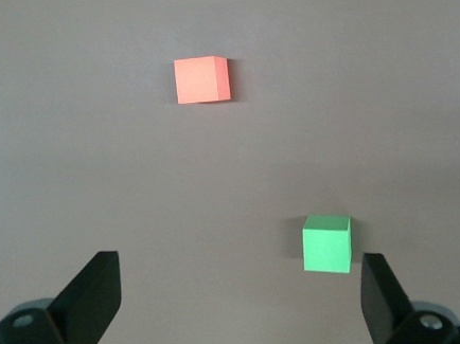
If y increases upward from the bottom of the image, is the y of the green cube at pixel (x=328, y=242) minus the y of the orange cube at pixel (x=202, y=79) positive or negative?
negative

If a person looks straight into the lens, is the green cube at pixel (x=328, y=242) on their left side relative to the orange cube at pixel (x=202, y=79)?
yes

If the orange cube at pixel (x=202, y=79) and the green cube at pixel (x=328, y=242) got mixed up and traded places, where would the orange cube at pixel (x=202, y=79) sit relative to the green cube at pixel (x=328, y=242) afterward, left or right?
right

